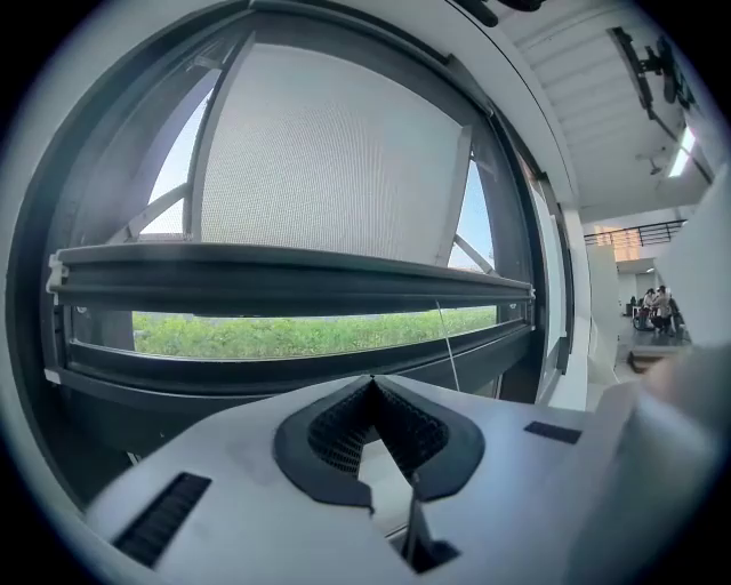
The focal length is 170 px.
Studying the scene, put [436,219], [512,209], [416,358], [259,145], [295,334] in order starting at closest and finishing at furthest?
[416,358] → [259,145] → [512,209] → [436,219] → [295,334]

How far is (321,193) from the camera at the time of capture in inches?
15.59

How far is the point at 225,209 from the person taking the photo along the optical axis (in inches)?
12.08

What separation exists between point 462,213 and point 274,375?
0.69 meters

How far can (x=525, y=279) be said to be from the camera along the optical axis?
1.198ft

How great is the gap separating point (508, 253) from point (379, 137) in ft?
1.65

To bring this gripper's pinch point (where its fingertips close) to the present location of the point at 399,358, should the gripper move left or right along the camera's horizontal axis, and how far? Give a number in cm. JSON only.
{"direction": "right", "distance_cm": 2.2}

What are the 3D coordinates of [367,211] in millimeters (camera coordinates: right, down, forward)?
(-6, -226, 464)

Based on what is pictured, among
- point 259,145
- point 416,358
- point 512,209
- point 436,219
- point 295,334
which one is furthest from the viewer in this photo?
point 295,334

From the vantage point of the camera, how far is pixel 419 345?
179mm

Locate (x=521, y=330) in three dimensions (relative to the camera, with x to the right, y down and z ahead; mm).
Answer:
(337, 87, 305)

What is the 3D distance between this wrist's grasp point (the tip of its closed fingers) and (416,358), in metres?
0.08

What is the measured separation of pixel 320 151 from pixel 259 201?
195 mm

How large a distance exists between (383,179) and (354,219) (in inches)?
5.91

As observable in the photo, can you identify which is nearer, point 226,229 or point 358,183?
point 226,229

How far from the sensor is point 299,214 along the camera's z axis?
391 millimetres

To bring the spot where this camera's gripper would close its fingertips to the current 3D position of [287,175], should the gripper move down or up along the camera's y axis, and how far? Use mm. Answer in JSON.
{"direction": "up", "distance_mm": 332}

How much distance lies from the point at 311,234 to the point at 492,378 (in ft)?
1.69

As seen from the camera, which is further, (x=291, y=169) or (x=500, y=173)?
(x=500, y=173)

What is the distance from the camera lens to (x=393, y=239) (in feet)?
1.73

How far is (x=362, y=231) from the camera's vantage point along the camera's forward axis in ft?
1.57

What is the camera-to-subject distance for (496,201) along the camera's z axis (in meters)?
0.44

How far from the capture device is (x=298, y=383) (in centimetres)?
12.2

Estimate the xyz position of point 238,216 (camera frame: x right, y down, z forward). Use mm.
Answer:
(-305, -175, 326)

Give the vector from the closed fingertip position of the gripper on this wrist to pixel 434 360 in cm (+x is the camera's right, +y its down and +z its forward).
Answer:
(6.6, 2.5, 7.1)

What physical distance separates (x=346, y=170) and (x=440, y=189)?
34.5 cm

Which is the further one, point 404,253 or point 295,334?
point 295,334
